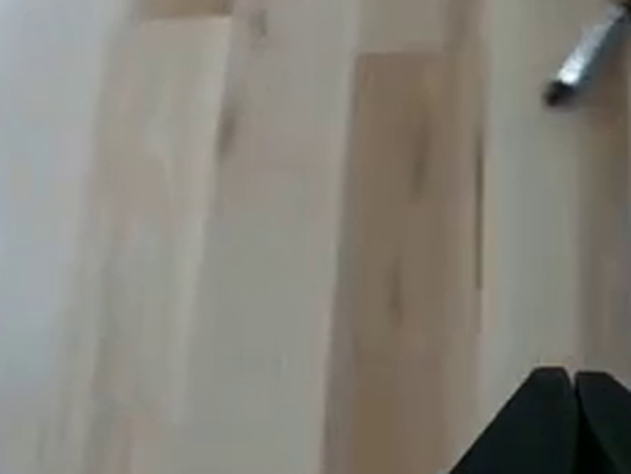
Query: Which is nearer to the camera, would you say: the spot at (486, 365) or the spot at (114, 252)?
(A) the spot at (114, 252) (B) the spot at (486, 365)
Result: B
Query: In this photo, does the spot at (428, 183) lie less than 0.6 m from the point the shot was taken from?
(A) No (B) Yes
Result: B
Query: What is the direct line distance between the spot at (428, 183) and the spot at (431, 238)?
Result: 0.018 m
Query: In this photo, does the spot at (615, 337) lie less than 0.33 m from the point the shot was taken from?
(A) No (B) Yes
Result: B
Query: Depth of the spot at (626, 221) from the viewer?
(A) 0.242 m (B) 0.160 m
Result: A
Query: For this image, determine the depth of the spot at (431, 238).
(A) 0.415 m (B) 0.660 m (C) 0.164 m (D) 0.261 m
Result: D
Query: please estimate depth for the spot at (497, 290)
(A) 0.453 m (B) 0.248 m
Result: B
